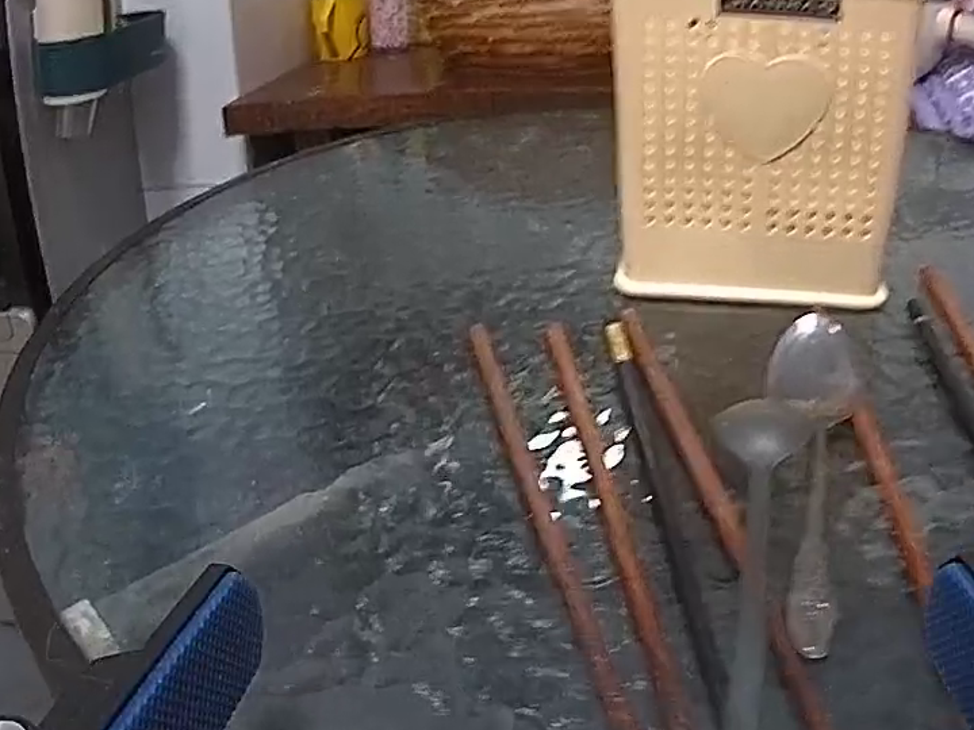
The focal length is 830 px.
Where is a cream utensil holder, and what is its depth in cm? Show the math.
Location: (759, 85)
Opposite edges: (617, 126), (902, 143)
Size in the image = sqrt((902 - 617)**2 + (143 - 126)**2) = 286 px
Real size ~ 13.0 cm
Depth = focal length * real size / size in the image = 830 * 13.0 / 286 = 37.7 cm
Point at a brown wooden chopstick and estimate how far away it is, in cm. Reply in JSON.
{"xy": [556, 554], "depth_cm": 24.0}
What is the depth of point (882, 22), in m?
0.325
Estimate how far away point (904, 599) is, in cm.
22.1
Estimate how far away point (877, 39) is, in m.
0.329
